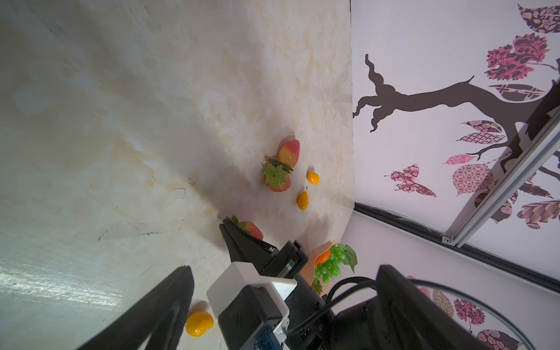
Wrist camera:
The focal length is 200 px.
Query: Sideways, where's the strawberry at (288, 152) compared to the fingertips?
Result: 11 millimetres right
Query: How much more must the gripper move forward for its fingers to be level with the strawberry at (288, 152)?
Result: ~223 millimetres
